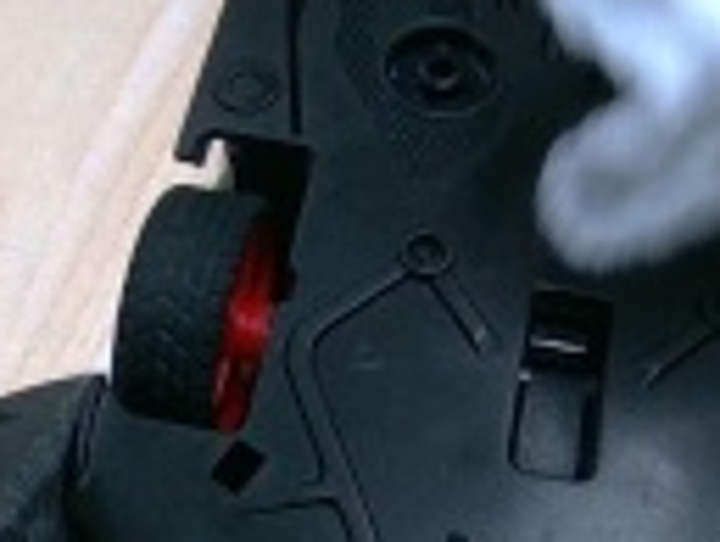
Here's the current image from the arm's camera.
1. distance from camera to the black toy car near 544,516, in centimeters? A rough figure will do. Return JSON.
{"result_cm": 8}
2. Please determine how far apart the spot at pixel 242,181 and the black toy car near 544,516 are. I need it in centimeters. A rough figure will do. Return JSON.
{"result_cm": 3}
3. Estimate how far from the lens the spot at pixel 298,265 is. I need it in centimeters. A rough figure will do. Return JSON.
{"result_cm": 8}
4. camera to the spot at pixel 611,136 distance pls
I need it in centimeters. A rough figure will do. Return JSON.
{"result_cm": 8}
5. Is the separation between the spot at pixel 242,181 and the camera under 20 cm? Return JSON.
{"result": true}
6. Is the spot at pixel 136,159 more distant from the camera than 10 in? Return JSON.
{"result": false}
